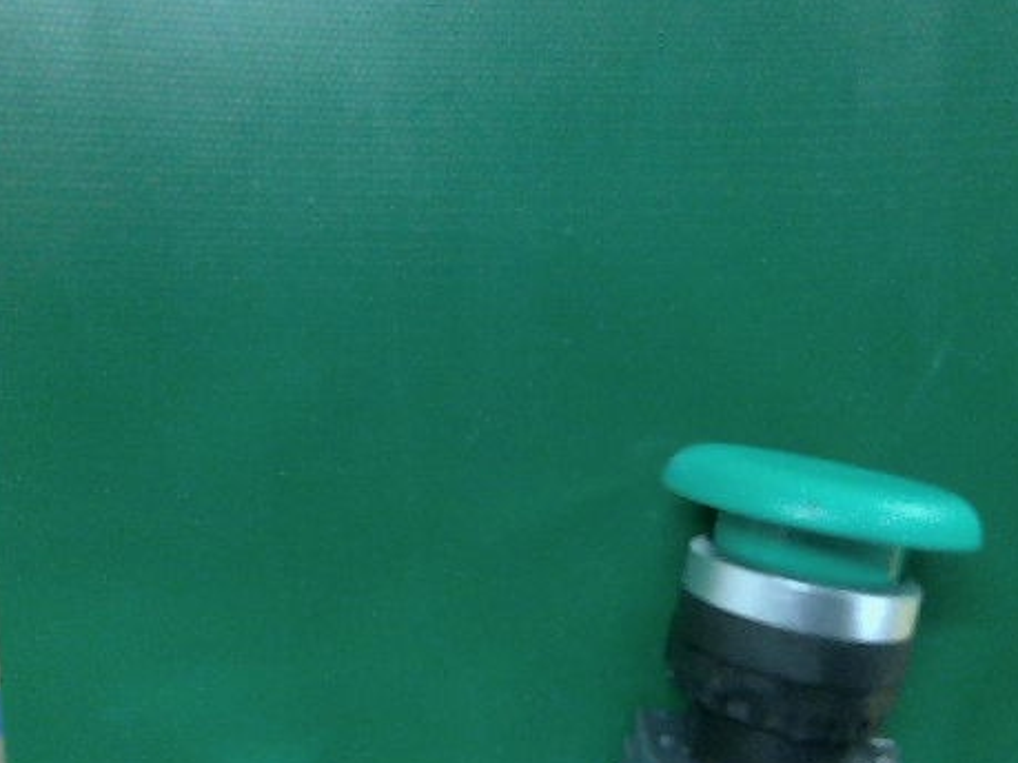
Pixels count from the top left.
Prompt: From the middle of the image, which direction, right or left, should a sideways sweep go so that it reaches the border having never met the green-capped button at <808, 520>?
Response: left

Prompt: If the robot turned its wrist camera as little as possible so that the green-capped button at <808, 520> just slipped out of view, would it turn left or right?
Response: left

